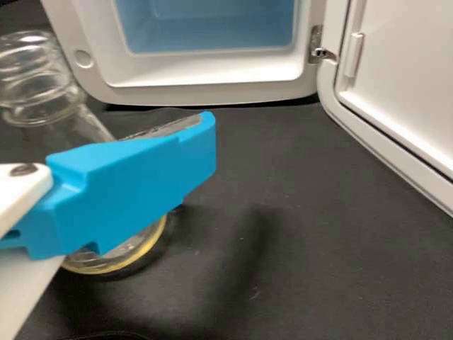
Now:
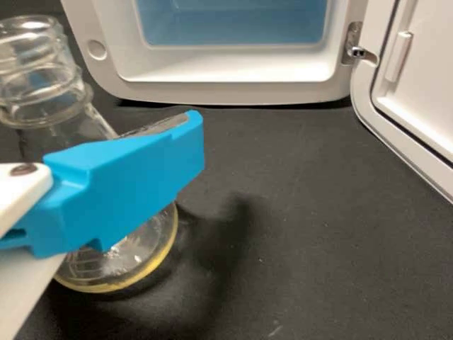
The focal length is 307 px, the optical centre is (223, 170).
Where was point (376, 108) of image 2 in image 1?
[339, 101]
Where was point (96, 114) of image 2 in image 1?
[90, 114]
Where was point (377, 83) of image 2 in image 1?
[338, 79]
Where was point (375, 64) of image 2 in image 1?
[335, 62]
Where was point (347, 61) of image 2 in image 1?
[313, 60]
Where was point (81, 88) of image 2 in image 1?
[75, 92]
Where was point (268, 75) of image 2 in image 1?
[244, 76]
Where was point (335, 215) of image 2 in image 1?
[307, 197]
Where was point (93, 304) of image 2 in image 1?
[93, 286]
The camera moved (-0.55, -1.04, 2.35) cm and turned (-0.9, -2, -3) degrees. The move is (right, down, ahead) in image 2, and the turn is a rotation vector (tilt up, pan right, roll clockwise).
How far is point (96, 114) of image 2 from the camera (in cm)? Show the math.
In image 1: (90, 114)
Lens distortion: small
Without the rotation = (90, 114) rotated by (0.9, 2, 3) degrees = (105, 103)
Disparity in y = 103 − 114 = -11 px
Pixels from centre = 103 − 170 = -67 px
Depth = (focal length × move down − pixels from centre × move ahead) / disparity = (307 × (-1.04) − (-67) × 2.35) / (-11) = (-319.28 − (-157.45)) / (-11) = -161.83 / (-11) = 14.7 cm
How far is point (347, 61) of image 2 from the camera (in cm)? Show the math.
In image 1: (313, 60)
Lens distortion: small
Without the rotation = (313, 60) rotated by (0.9, 2, 3) degrees = (331, 58)
Disparity in x = 331 − 347 = -16 px
Pixels from centre = 331 − 223 = 108 px
Depth = (focal length × move right − pixels from centre × move ahead) / disparity = (307 × (-0.55) − 108 × 2.35) / (-16) = (-168.85 − 253.8) / (-16) = -422.65 / (-16) = 26.4 cm
